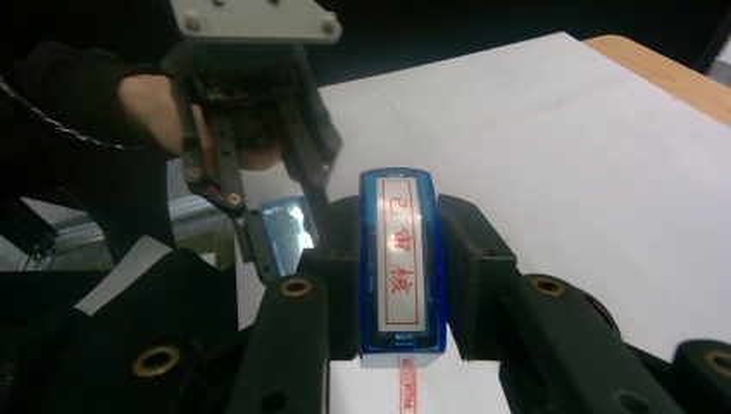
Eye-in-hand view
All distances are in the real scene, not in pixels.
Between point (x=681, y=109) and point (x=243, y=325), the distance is 49 cm.
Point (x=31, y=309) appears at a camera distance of 35 cm.
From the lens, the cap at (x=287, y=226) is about 18 cm away.
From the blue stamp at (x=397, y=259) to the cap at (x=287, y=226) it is 11 cm.
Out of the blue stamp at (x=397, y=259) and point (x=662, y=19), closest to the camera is the blue stamp at (x=397, y=259).
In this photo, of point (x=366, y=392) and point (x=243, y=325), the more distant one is point (x=243, y=325).
